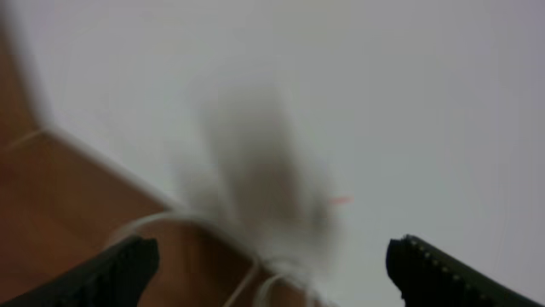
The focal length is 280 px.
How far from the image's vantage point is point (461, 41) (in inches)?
5.58

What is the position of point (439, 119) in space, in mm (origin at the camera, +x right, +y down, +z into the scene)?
(101, -21, 168)

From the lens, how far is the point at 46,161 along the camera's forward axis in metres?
0.34

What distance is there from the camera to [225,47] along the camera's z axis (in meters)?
0.20

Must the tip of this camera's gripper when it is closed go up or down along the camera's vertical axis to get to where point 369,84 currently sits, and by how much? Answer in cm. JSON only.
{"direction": "up", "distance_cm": 7.7}

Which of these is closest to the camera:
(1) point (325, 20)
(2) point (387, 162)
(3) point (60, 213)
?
(1) point (325, 20)

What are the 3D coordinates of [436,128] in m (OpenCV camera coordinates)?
(0.101, -0.016, 0.171)

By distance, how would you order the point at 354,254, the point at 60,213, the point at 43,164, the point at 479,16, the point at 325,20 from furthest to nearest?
the point at 43,164 → the point at 60,213 → the point at 354,254 → the point at 325,20 → the point at 479,16

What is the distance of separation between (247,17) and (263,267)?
288 millimetres

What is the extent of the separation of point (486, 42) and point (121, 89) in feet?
0.95

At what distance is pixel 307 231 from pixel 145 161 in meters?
0.20

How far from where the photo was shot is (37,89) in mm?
330

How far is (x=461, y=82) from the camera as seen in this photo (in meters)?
0.15

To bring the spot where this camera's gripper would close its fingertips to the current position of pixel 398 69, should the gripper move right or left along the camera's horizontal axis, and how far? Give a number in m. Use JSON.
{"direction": "right", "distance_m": 0.074}

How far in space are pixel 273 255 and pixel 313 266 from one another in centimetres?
5.0

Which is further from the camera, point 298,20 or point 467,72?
point 298,20

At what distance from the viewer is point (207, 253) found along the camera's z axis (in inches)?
13.24

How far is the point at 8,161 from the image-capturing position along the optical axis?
325 mm

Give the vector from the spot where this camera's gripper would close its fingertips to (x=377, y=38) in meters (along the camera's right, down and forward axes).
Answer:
(0.060, -0.099, 0.061)

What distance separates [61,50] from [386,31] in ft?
0.99

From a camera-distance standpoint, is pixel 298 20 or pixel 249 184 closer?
pixel 298 20

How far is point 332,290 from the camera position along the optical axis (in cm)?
32.2

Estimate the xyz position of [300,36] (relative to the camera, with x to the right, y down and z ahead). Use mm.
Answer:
(16, -74, 173)

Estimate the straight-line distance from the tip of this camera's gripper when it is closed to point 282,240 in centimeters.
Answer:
22.1

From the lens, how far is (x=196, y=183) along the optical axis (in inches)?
12.26

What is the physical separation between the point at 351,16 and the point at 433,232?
0.570 feet

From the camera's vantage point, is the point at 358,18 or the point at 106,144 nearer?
the point at 358,18
